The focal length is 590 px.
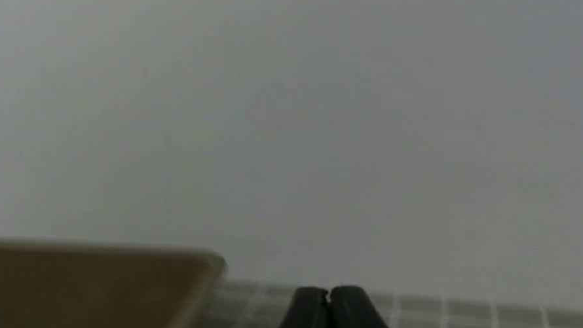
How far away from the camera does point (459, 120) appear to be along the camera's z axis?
56.0 cm

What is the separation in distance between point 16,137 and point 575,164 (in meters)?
0.581

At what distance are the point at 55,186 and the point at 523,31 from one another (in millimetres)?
515

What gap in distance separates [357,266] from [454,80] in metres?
0.222

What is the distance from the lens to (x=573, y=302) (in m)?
0.601

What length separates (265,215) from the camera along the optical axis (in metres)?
0.636

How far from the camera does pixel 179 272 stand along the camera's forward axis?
0.528 metres

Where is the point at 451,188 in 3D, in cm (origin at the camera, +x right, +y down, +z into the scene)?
(15.9, 2.5, 58.5)

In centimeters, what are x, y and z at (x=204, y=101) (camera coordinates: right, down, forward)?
(-8.8, -6.3, 60.6)

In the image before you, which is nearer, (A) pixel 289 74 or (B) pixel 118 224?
(A) pixel 289 74

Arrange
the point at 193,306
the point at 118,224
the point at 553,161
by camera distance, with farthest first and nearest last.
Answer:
the point at 118,224 > the point at 553,161 > the point at 193,306

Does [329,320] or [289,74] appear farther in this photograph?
[289,74]

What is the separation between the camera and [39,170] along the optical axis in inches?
26.62

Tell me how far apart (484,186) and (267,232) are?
23.1 cm

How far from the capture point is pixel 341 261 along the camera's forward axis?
63.7cm

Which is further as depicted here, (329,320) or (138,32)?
(138,32)

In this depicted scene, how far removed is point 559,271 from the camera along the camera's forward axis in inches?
23.33

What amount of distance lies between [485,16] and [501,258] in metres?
0.243

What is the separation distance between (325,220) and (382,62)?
17.6 centimetres

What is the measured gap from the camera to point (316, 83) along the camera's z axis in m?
0.576

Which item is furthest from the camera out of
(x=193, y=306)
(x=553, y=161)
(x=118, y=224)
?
(x=118, y=224)

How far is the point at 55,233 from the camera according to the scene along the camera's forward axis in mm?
701

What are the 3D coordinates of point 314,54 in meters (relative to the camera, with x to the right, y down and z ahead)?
(0.022, -0.105, 0.567)
